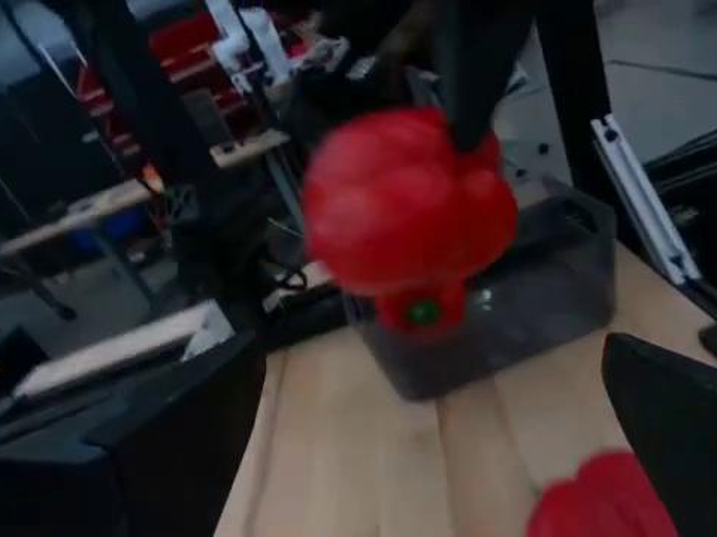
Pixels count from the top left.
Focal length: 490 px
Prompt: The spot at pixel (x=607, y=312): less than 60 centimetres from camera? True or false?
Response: true

